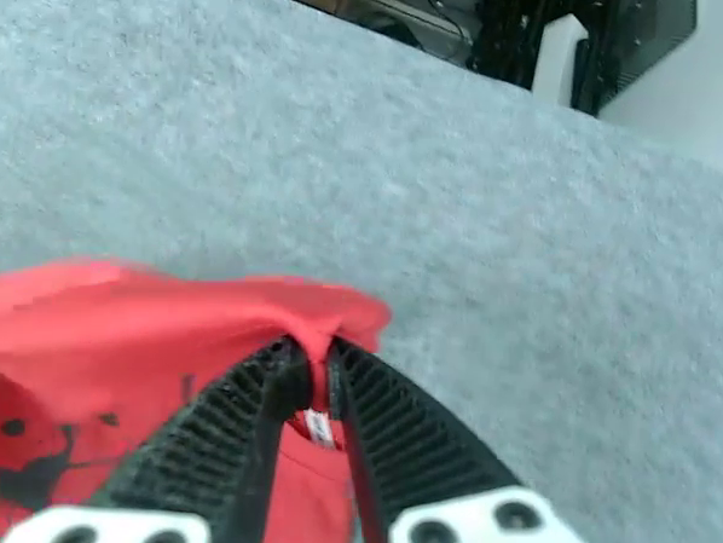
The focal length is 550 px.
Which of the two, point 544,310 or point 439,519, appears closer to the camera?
point 439,519

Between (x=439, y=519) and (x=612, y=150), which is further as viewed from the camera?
(x=612, y=150)

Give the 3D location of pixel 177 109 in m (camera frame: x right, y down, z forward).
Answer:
(-0.112, -0.098, 0.331)

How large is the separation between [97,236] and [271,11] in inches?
7.14

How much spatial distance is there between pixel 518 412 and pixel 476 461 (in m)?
0.246

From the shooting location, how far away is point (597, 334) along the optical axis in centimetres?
33.8

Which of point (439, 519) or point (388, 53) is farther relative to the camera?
point (388, 53)

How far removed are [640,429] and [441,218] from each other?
17.1cm

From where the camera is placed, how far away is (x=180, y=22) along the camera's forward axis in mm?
344

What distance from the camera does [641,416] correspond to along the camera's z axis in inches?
13.06

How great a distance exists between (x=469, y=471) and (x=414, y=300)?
23.7 centimetres

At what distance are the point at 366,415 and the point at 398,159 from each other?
261 millimetres

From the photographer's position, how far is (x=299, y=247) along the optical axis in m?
0.320

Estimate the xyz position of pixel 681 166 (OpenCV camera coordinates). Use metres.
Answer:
(0.217, -0.072, 0.376)

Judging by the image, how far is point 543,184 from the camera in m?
0.355

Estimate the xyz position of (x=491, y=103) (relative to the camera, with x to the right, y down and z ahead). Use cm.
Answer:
(8.6, -11.1, 36.3)

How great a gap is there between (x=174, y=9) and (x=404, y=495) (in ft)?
1.157

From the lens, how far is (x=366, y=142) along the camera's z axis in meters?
0.342

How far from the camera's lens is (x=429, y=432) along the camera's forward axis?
3.78 inches

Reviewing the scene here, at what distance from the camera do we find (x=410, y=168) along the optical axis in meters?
0.343

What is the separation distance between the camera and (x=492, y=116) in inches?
14.20
